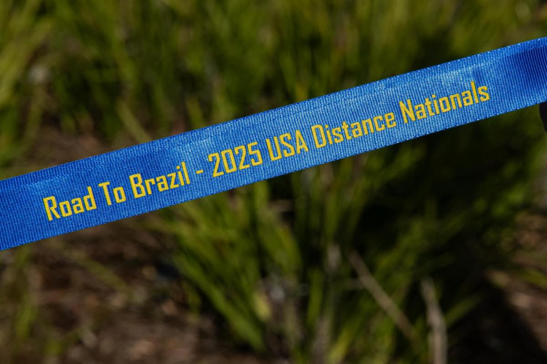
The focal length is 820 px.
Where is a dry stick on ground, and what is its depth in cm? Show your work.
Location: (382, 297)
Edge pixels: (350, 255), (415, 342)
Size in the image = √((415 − 350)² + (342 − 255)²) = 109 px
Physical size ≈ 11.0 cm
Distance = focal length × physical size ÷ size in the image = 820 × 11.0 ÷ 109 = 82.8 cm
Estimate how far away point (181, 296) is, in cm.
91.9
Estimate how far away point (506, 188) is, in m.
0.93
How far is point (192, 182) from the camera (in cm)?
62.0
